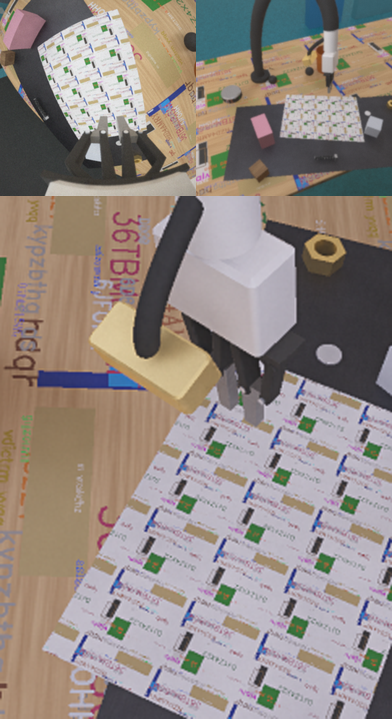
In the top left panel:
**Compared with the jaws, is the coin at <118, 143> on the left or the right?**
Right

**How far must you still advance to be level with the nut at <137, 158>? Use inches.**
3.6 inches

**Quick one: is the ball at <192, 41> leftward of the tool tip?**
No

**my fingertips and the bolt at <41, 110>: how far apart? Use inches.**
9.1 inches

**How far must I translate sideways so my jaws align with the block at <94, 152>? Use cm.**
Left by 3.9 centimeters

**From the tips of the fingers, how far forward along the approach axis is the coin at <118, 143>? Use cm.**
10.6 centimeters

